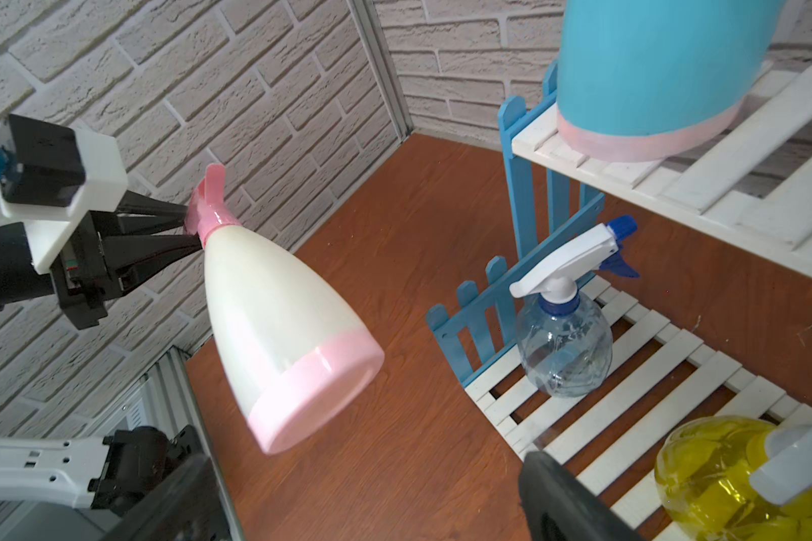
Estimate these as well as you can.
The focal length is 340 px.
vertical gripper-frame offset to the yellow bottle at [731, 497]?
133 mm down
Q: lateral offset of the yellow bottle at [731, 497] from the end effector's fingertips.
238 mm right
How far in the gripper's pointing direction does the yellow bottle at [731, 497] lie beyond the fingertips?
81 mm
